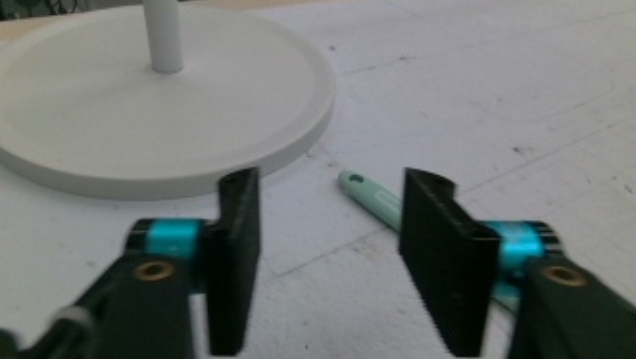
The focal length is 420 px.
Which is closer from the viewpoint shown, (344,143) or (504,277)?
(504,277)

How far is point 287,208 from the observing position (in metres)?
0.190

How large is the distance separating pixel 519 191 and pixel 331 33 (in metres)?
0.203

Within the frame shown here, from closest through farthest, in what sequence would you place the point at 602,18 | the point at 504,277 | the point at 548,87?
the point at 504,277, the point at 548,87, the point at 602,18

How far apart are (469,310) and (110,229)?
14.3 cm

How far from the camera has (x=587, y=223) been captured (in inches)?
8.29

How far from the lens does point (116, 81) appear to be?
230 mm

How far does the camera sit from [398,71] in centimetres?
31.0

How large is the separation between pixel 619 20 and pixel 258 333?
1.779 ft

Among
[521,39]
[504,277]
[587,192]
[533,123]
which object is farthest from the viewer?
[521,39]

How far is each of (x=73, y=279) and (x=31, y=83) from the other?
0.433 ft

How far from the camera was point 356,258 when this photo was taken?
0.574ft

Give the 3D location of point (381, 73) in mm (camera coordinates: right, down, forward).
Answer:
(45, -76, 304)

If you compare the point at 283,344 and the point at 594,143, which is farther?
the point at 594,143

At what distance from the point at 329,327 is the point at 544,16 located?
45.4cm

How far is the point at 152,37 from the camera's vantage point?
0.231 metres

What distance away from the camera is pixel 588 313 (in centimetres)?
6.2

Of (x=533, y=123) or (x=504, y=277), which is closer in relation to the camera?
(x=504, y=277)

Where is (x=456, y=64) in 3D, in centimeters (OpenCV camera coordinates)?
(10.8, -9.1, 33.4)

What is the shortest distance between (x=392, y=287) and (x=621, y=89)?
0.947 ft

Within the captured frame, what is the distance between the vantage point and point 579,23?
1.495ft

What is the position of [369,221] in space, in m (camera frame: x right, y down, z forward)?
(0.023, 0.019, 0.192)

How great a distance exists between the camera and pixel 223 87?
0.790 ft
